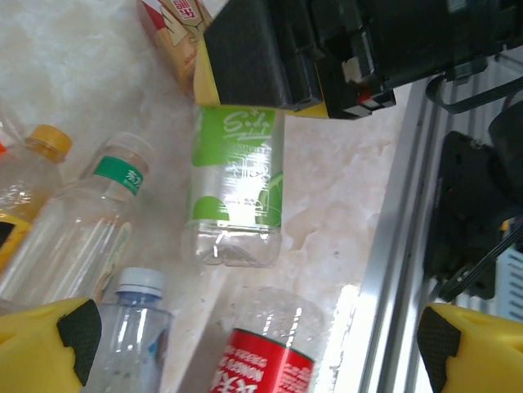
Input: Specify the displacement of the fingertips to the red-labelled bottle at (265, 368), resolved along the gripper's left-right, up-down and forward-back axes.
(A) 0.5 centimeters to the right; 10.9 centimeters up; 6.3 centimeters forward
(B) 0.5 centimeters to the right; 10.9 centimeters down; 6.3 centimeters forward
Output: B
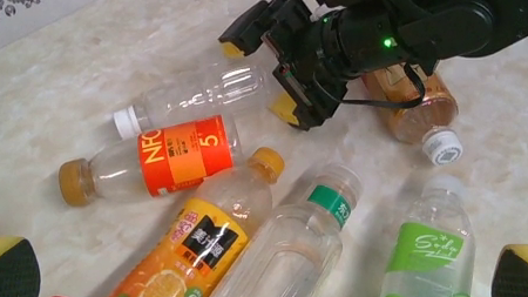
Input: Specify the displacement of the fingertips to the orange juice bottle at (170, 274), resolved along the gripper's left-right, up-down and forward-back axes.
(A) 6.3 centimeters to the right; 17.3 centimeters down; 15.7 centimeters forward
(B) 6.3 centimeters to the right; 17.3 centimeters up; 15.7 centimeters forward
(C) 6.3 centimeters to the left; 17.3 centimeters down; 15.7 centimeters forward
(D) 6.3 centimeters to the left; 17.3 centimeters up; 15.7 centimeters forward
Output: C
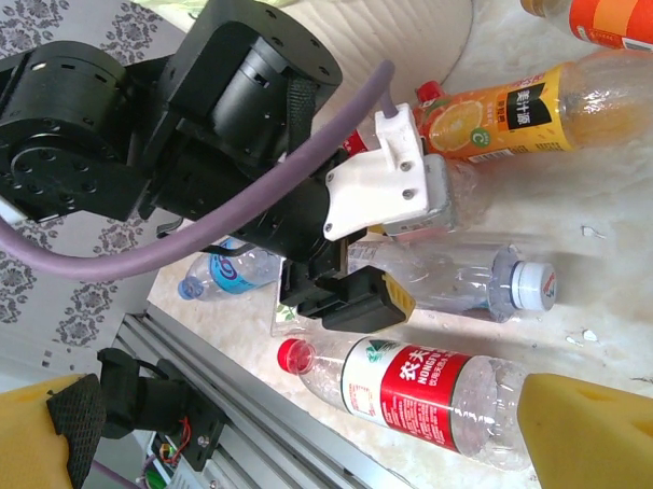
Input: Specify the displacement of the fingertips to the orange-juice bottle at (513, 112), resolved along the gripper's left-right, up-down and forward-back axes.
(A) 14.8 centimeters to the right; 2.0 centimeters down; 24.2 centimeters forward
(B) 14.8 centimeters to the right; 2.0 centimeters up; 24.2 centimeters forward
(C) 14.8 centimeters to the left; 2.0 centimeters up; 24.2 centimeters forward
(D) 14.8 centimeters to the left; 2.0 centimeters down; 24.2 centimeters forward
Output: B
